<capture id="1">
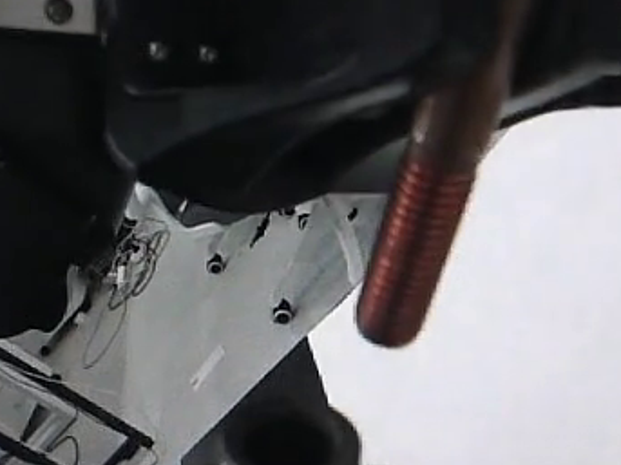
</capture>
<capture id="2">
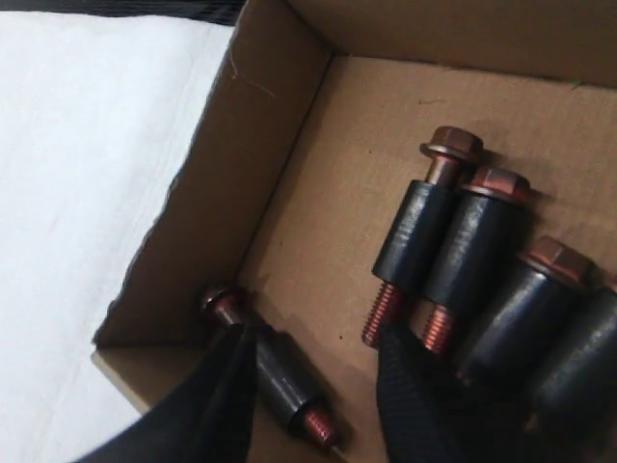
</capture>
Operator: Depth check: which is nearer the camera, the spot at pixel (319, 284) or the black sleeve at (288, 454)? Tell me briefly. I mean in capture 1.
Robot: the black sleeve at (288, 454)
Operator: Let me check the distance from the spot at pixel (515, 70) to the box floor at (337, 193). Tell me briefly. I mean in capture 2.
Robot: Close to 0.07 m.
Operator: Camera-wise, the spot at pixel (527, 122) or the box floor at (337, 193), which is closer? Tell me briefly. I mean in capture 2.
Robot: The spot at pixel (527, 122) is nearer the lens.
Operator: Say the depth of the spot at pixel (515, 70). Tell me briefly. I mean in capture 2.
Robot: Roughly 0.15 m from the viewpoint.
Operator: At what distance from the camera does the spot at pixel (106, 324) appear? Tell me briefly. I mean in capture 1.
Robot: 3.49 m or so.
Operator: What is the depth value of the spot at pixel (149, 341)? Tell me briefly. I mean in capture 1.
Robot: Its depth is about 3.01 m.
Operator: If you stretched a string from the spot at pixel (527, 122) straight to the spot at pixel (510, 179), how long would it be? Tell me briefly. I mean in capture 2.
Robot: Looks like 0.03 m.
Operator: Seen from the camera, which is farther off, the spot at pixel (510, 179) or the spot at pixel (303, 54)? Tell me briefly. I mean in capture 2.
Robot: The spot at pixel (303, 54) is further away.
